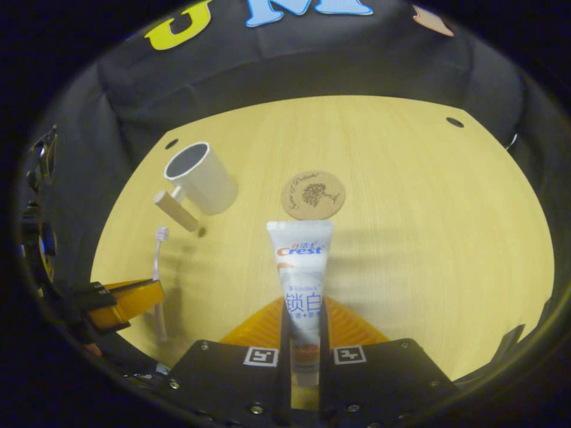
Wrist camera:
### Find the distance between the spot at 208,163 and the spot at 328,209. [cm]
16.7

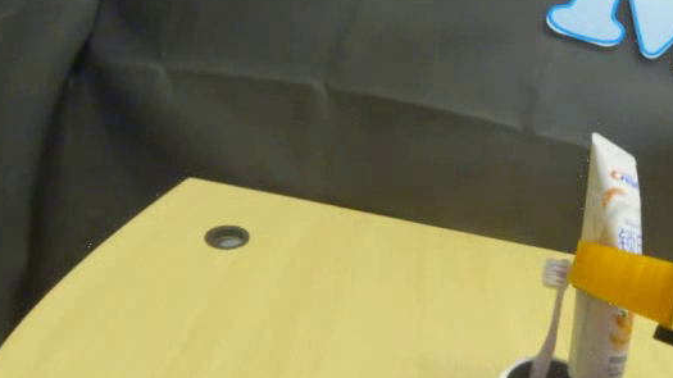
### Find the distance between the spot at 390,196 and the spot at 408,158. [cm]
7.8

